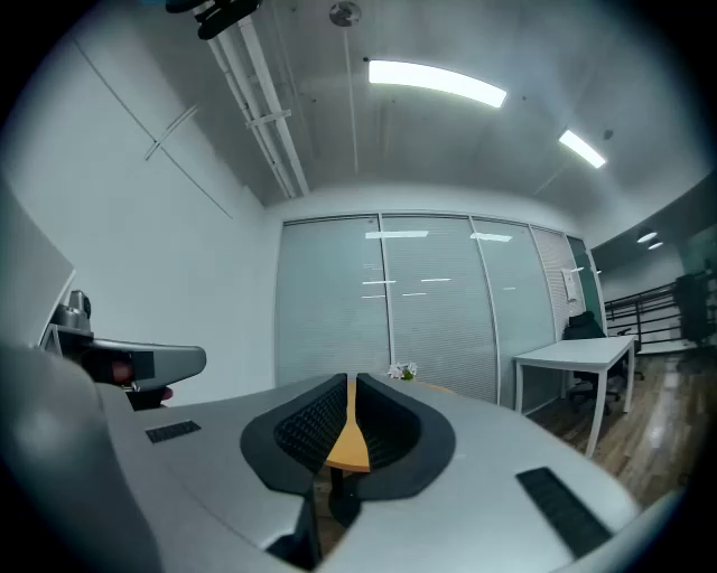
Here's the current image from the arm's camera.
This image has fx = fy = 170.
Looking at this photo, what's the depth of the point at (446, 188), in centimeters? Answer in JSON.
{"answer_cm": 177.1}
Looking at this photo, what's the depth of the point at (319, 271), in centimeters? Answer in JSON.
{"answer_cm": 157.8}
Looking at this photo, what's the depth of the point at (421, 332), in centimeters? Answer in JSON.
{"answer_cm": 145.5}
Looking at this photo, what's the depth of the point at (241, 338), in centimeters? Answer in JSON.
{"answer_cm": 127.5}
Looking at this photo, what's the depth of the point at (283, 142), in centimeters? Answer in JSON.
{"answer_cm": 108.0}
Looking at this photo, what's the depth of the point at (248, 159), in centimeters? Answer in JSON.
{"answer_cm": 130.0}
